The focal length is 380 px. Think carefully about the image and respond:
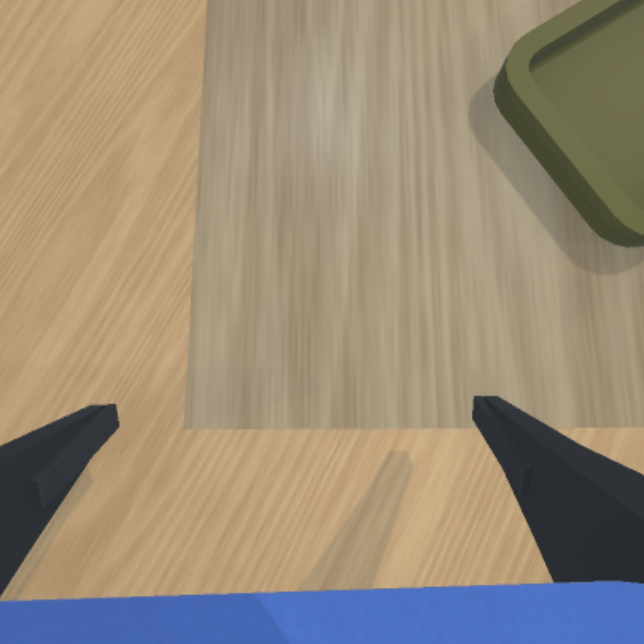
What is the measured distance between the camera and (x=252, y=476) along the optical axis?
128 millimetres

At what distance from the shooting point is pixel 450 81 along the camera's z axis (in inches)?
5.00

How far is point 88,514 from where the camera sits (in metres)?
0.13

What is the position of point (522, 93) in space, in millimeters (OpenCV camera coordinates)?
(65, -74, 112)

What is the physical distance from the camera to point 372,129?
129 mm

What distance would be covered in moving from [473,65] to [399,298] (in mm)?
89

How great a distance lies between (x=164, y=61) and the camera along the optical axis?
0.453ft

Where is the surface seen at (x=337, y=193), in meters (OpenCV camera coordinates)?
(0.006, -0.046, 0.129)

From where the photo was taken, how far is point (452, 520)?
12.1 cm

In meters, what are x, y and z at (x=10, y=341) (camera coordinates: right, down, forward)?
(-0.104, 0.005, 0.138)

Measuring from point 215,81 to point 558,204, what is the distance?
13.0cm

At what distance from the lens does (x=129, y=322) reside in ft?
0.44

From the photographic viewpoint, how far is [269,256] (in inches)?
5.13

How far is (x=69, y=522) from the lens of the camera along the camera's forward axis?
0.13 meters
